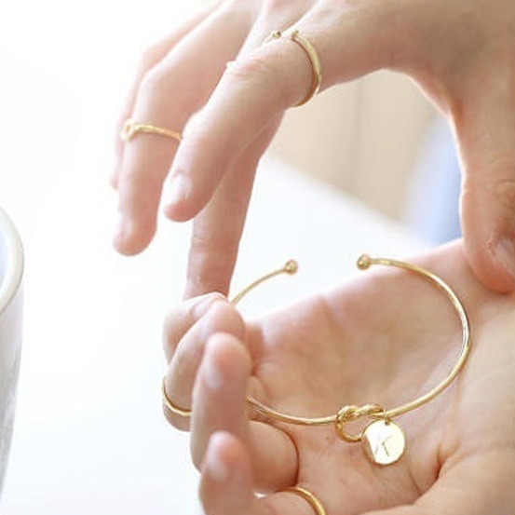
The round gold charm disc — depth? Give it in inches. Answer in JSON.
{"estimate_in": 18.8}
How much distance separates the camera from the spot at pixel [38, 460]? Give it in inches. Answer in JSON.
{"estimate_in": 22.0}
How far back from the lens is the spot at pixel [218, 395]? Give it in inches. Answer in JSON.
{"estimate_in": 16.3}
Report the point-to-point distance between the spot at pixel [38, 460] and the spot at pixel [218, 395]. Give it in inches. Answer in JSON.
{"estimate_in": 6.3}
Along the viewing direction, how far away is the spot at pixel [39, 480]? Give it in inches. Answer in JSON.
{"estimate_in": 21.7}
distance camera the spot at pixel [371, 317]
Give it in inches. Answer in JSON.
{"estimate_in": 20.3}
